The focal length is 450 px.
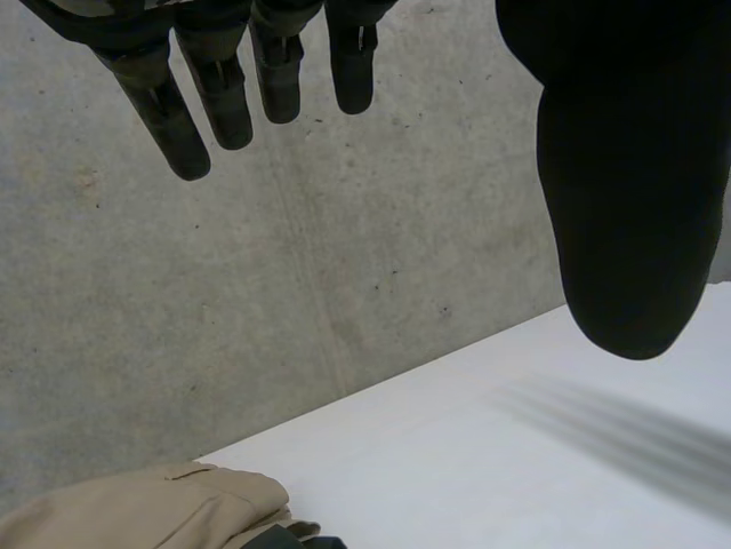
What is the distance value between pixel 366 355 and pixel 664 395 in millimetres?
408

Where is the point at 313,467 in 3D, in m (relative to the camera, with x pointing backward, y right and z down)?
(-0.536, -0.064, 0.227)

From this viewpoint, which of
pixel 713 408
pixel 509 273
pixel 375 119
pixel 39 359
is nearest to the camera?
pixel 713 408

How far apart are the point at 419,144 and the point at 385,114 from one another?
7.5cm

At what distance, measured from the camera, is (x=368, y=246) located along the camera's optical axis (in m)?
0.718

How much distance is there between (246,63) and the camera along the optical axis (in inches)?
24.75

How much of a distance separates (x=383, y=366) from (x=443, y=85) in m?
0.480

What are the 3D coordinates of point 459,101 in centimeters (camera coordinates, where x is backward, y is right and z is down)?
(-76.0, 15.8, -30.1)

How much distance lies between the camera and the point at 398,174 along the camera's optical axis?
2.388 ft

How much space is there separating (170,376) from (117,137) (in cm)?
32.7

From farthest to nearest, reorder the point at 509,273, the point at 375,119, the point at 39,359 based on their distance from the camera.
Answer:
the point at 509,273 > the point at 375,119 > the point at 39,359

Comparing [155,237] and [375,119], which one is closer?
[155,237]

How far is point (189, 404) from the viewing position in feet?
2.082

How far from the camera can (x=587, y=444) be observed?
17.44 inches

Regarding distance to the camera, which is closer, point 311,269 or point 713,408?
point 713,408

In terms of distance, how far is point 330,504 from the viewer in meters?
0.456

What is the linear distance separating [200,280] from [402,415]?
336mm

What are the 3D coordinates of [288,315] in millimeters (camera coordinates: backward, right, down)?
(-678, -118, 56)

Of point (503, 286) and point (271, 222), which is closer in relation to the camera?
point (271, 222)

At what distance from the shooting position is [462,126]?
0.765 metres

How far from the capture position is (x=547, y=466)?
16.74 inches

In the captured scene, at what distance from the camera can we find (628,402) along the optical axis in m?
0.495

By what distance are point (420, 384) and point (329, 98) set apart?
1.498 feet
